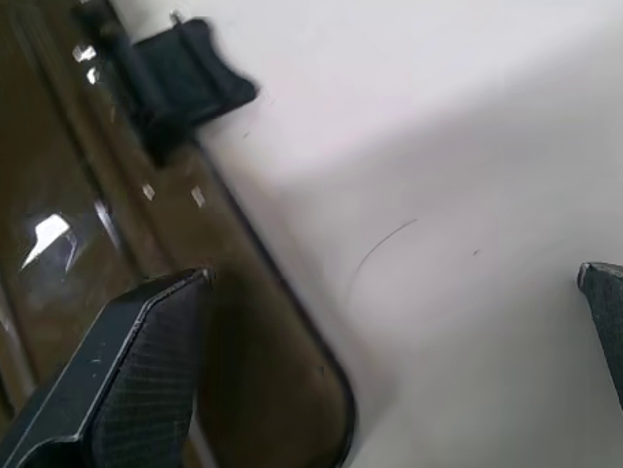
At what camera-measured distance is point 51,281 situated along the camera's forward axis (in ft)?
0.363

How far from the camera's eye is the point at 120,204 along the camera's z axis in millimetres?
116

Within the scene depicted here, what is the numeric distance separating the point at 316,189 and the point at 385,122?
2.2cm

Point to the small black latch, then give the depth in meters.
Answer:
(175, 75), 0.126 meters

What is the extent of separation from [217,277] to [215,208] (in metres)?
0.015

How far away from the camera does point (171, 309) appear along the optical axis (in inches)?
3.15

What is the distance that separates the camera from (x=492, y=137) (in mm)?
115

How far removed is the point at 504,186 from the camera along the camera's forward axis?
0.362ft

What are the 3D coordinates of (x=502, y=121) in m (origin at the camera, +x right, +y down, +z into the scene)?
(0.041, -0.024, 0.116)

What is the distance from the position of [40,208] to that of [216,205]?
0.040 metres

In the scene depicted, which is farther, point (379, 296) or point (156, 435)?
point (379, 296)

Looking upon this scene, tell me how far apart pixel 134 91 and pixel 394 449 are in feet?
0.311

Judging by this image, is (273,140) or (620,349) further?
(273,140)

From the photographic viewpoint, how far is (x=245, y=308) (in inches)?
4.08

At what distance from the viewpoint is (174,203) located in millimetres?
114

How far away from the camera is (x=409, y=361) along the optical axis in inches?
3.86

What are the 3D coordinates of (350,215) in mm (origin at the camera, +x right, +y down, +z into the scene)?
(8, -4, 112)

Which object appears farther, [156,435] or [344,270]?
[344,270]
